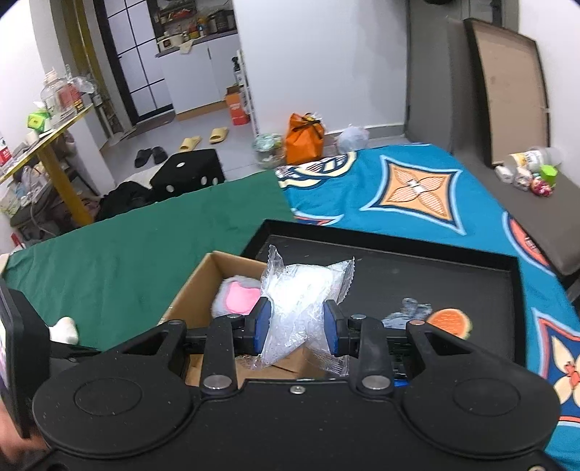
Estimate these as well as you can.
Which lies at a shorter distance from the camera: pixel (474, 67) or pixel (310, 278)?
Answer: Pixel (310, 278).
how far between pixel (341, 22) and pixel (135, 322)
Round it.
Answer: Around 58 in.
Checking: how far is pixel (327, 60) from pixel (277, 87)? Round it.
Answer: Around 12 in.
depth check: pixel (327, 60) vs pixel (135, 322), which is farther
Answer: Pixel (327, 60).
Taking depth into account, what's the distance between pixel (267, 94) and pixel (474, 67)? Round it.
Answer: Around 42 in.
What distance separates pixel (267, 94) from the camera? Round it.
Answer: Around 50 in.
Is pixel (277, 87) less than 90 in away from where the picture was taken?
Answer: Yes.
